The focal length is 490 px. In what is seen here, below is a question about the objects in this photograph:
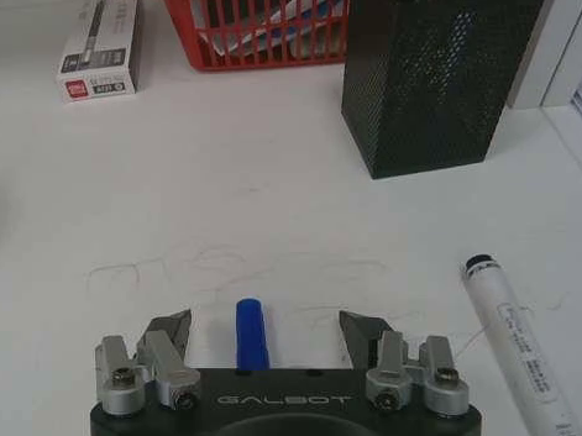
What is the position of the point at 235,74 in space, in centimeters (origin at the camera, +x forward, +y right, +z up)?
(38.2, -4.4, 11.4)

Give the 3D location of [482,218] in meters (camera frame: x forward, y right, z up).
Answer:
(0.281, 0.107, 0.000)

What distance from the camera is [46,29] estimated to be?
0.447m

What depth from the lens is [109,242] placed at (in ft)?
0.897

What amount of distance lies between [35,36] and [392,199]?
14.78 inches

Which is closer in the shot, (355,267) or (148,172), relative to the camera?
(355,267)

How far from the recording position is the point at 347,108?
327 mm

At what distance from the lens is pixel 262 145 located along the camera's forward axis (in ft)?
1.069

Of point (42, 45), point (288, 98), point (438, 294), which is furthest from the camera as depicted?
point (42, 45)

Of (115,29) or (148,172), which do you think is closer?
(148,172)

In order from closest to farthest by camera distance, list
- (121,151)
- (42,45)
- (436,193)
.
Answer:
(436,193)
(121,151)
(42,45)

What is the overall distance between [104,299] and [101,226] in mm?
52

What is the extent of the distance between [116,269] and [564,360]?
0.223 meters

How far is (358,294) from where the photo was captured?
9.81 inches

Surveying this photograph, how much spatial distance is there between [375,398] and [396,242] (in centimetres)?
15.2

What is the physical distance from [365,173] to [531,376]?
14.5 cm

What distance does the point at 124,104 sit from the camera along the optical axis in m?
0.362

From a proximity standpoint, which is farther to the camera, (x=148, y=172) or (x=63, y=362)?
(x=148, y=172)

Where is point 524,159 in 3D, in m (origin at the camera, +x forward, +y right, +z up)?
(0.311, 0.143, 0.036)

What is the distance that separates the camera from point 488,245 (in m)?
0.268

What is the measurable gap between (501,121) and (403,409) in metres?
0.260

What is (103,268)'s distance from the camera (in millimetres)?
261

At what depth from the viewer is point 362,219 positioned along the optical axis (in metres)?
0.282
